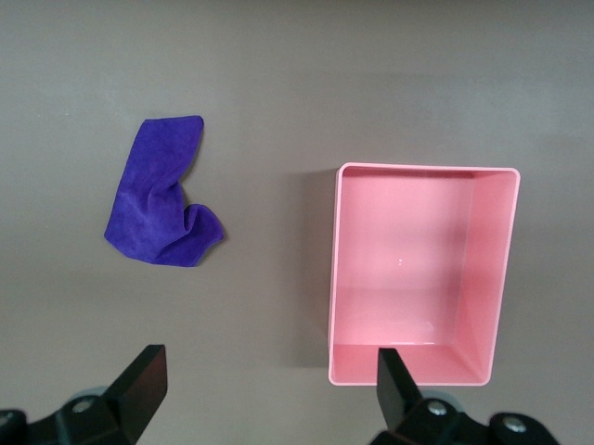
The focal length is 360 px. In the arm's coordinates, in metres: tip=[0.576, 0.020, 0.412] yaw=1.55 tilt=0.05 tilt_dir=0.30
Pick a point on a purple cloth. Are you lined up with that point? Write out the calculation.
Purple cloth: at (165, 194)
Where the gripper would land: (286, 219)
Gap right in the picture ≈ -0.184 m
Gap up in the picture ≈ 0.043 m
Picture right, in the arm's axes = (cos(yaw), sin(yaw)) = (cos(1.55), sin(1.55)) = (0.021, 1.000)
Picture up, in the arm's axes = (-sin(yaw), cos(yaw)) = (-1.000, 0.021)
Move = gap right × picture right + gap up × picture up = -0.184 × (0.021, 1.000) + 0.043 × (-1.000, 0.021) = (-0.047, -0.183) m
New position = tip + move = (0.576, 0.020) + (-0.047, -0.183) = (0.529, -0.163) m
Distance to move = √((-0.047)² + (-0.183)²) = 0.189 m
Lined up (within 0.02 m)? 0.189 ≥ 0.02, so no
